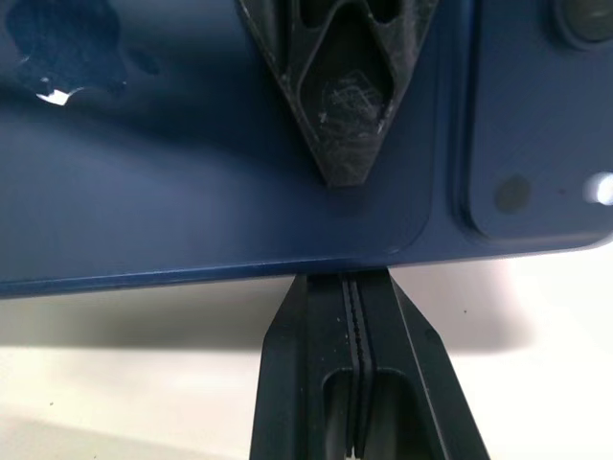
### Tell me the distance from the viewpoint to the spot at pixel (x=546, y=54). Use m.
0.061 metres

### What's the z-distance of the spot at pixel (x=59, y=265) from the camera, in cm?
7.5 centimetres

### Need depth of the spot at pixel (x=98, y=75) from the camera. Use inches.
2.7 inches

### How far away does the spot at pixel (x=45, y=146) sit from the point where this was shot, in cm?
7.1 centimetres

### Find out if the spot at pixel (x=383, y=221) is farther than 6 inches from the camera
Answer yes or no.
No

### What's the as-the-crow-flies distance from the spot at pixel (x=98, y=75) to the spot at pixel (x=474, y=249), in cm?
7.7 centimetres

